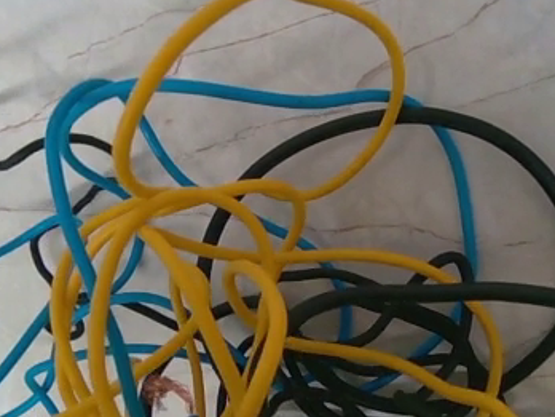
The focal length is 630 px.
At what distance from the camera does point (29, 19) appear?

134 mm

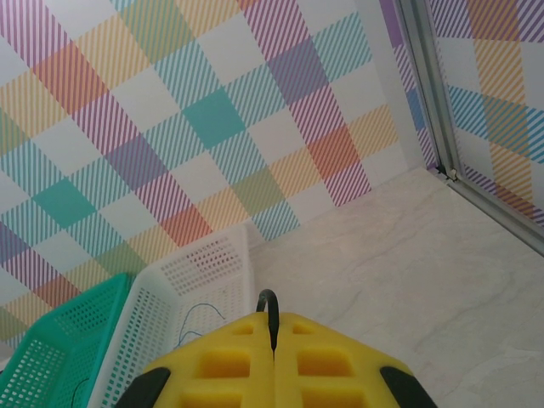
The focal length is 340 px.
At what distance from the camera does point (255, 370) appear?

63 mm

